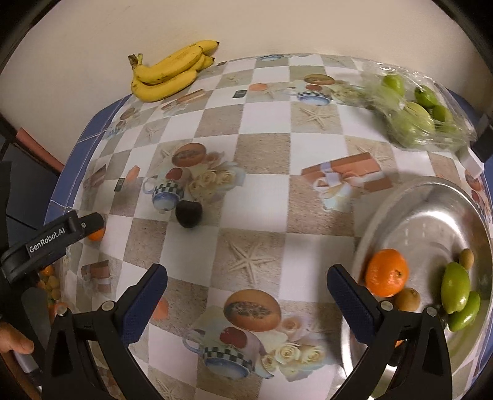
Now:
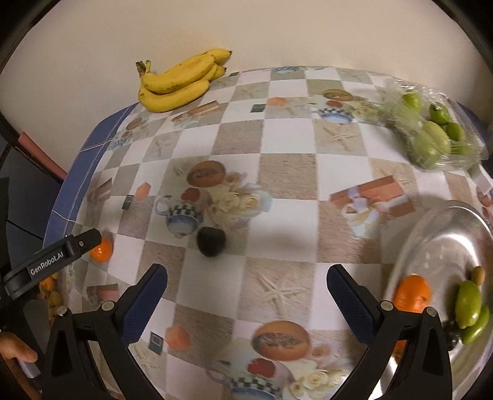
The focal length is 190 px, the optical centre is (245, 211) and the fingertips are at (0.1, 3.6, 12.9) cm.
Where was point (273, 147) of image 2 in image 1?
[250, 128]
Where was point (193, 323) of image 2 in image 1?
[171, 291]
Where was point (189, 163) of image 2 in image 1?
[174, 146]
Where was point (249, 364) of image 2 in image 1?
[221, 333]
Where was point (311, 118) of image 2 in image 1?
[290, 101]
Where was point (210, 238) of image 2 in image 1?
[188, 211]
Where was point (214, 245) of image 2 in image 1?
[192, 217]
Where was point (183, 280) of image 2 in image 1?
[164, 252]
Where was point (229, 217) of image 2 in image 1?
[206, 191]
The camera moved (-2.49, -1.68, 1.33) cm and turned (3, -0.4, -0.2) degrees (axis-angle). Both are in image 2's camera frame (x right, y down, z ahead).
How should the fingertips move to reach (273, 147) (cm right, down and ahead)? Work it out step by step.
Same point in image 1: (250, 128)
Lens distortion: small
With the camera's turn undone = (250, 128) rotated by (-3, 0.4, 0.2) degrees = (251, 140)
Disparity in x = 251 - 273 = -22 px
Pixels from centre = 251 - 245 = 6 px
Depth = (focal length · move right - pixels from centre · move ahead) / disparity = (190 · (-2.49) - 6 · 1.33) / (-22) = (-473.1 - 7.98) / (-22) = -481.08 / (-22) = 21.9 cm
Right of the camera ≈ 3.4 cm
Down from the camera ≈ -7.7 cm
From the fingertips = (right, down, depth) - fingertips = (3.4, -7.7, 21.9) - (0.1, 3.6, 12.9) = (3.3, -11.3, 9.0) cm
Between the fingers? no
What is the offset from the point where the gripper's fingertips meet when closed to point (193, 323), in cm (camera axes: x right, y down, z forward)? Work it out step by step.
Same point in image 1: (171, 291)
Lens distortion: noticeable, but triangulation still works here
With the camera's turn undone = (171, 291) rotated by (-3, 0.4, 0.2) degrees = (170, 302)
Disparity in x = 170 - 193 = -23 px
Pixels from centre = 170 - 245 = -75 px
Depth = (focal length · move right - pixels from centre · move ahead) / disparity = (190 · (-2.49) - (-75) · 1.33) / (-23) = (-473.1 - (-99.75)) / (-23) = -373.35 / (-23) = 16.2 cm
Right of the camera ≈ -5.3 cm
Down from the camera ≈ 11.3 cm
From the fingertips = (right, down, depth) - fingertips = (-5.3, 11.3, 16.2) - (0.1, 3.6, 12.9) = (-5.4, 7.7, 3.3) cm
Between the fingers? no
